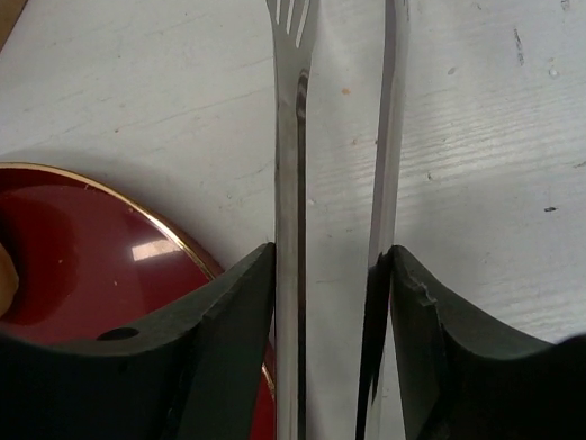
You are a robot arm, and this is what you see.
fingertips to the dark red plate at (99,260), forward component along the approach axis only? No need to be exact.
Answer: Approx. 4 centimetres
